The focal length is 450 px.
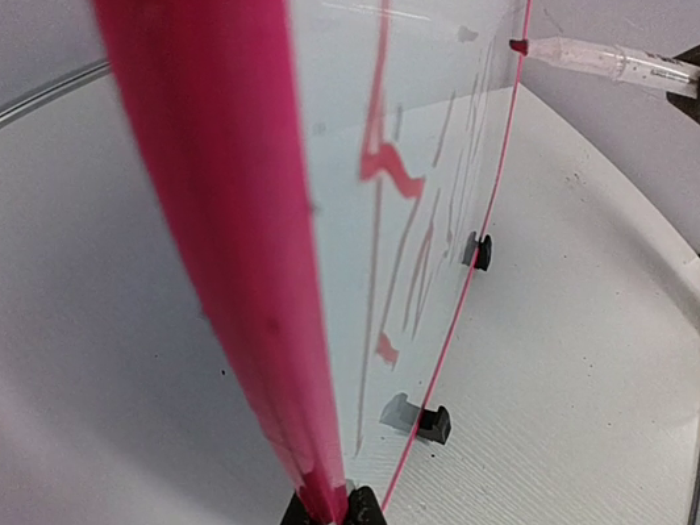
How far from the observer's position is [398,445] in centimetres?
26.4

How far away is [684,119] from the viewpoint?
51.7 cm

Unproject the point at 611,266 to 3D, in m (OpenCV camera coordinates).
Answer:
(0.299, 0.003, 0.455)

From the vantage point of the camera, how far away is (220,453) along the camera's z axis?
227mm

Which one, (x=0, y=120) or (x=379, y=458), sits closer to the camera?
(x=379, y=458)

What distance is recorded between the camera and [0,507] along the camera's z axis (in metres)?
0.163

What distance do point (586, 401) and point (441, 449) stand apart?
15.8 centimetres

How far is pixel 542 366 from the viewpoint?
34.0cm

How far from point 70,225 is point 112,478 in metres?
0.170

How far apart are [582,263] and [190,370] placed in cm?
39.5

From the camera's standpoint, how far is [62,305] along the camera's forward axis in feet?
0.777

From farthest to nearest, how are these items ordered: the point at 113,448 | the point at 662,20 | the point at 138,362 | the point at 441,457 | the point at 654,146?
the point at 654,146
the point at 662,20
the point at 441,457
the point at 138,362
the point at 113,448

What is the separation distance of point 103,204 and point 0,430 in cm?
16.9

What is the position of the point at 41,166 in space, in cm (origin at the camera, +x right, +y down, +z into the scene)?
(-23.4, -7.5, 28.1)

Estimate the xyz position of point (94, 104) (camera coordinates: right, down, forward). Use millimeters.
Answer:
(-221, -139, 329)

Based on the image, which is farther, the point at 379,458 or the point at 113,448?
the point at 379,458

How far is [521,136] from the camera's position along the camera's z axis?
1.746 feet

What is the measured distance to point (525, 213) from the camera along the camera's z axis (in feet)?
1.450

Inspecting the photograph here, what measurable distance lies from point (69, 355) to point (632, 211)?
0.669 m

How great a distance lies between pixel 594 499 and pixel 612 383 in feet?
0.382

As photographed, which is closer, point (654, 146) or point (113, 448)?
point (113, 448)

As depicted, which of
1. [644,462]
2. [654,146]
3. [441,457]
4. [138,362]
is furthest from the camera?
[654,146]

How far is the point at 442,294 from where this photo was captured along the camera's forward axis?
341 mm
